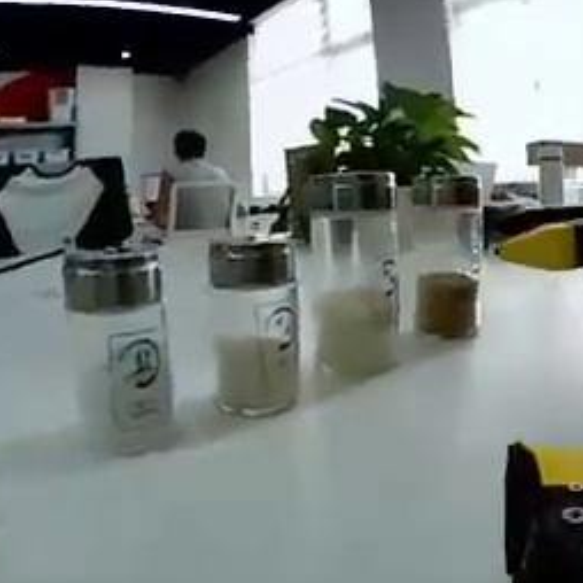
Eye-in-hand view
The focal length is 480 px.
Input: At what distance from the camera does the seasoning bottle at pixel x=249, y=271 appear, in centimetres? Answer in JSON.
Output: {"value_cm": 23.0}
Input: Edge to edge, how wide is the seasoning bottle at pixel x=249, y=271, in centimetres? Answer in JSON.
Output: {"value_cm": 4.1}
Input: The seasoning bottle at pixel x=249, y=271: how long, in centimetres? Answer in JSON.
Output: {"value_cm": 8.9}
